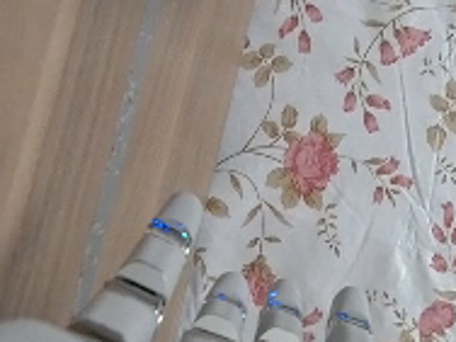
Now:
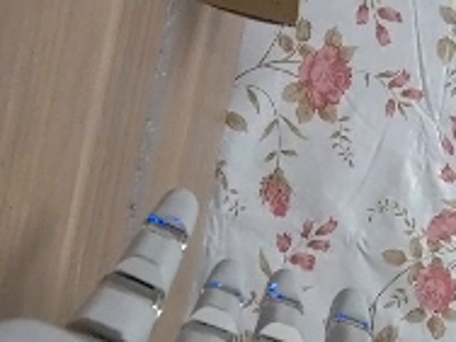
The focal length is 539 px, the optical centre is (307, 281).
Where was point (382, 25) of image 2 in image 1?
[369, 112]
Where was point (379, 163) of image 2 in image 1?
[367, 252]
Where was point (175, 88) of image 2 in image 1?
[135, 184]
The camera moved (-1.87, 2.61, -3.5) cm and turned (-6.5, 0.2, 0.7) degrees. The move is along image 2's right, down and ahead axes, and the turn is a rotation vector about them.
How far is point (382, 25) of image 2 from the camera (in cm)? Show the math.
Same point in image 1: (369, 112)
Lens distortion: small, but non-square pixels can throw off triangulation
Estimated depth ≈ 57.6 cm
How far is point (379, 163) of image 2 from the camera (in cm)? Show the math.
Same point in image 1: (367, 252)
Lens distortion: small, but non-square pixels can throw off triangulation
Estimated depth ≈ 58.8 cm
